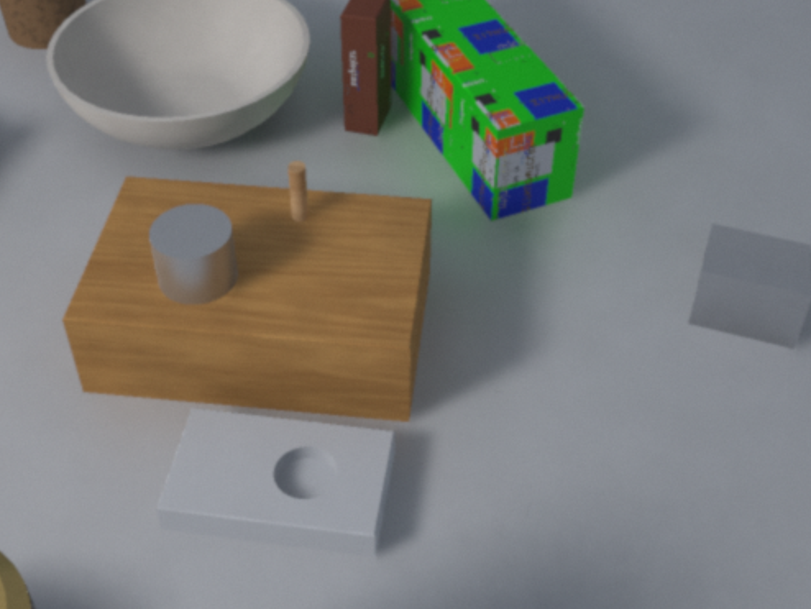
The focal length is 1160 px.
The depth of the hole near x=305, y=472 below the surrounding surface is 0.007m.
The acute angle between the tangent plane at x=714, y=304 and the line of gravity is 0°.
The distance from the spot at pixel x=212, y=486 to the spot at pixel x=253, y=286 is 0.077m.
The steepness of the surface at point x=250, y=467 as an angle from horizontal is 0°.
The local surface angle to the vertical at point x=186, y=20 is 36°.
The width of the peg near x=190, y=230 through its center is 0.030m.
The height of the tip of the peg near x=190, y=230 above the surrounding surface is 0.023m.
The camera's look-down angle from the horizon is 45°.
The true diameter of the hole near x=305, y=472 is 0.023m.
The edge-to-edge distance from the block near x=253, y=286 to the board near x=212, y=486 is 0.012m.
